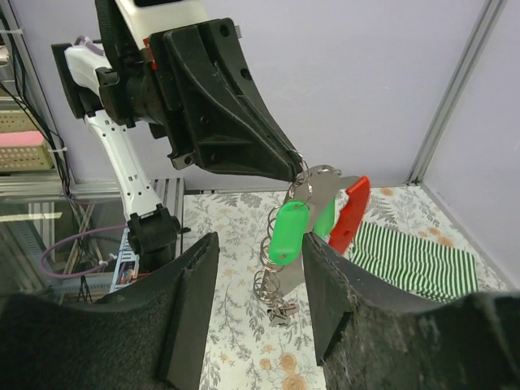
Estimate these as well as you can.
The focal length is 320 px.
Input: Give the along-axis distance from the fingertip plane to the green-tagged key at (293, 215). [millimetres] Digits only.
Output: 43
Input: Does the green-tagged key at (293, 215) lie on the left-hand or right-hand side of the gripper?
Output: right
